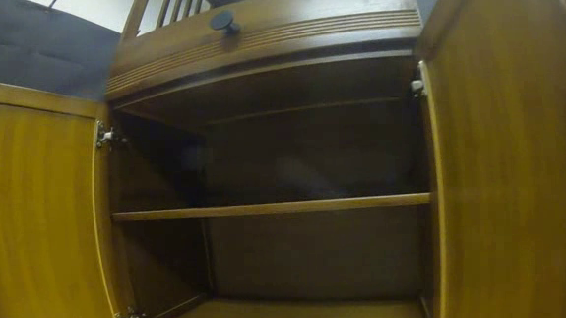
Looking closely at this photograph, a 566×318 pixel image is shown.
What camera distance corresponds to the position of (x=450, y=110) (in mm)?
326

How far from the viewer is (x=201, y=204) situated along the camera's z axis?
832 millimetres

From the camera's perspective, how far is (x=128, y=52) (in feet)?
1.828

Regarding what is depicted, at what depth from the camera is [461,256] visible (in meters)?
0.297

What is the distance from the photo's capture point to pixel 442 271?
337 millimetres

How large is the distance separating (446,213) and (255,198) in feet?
1.771

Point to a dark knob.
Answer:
(221,20)

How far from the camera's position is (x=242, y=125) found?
32.61 inches

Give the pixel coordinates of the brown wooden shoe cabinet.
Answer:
(271, 87)

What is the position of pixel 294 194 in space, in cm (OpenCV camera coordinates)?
(2.9, 9.9, 77.4)

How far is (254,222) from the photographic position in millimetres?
810

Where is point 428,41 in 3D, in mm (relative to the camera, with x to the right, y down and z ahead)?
(178, -181, 354)

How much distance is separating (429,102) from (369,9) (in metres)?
0.192

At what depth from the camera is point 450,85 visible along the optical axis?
318 millimetres
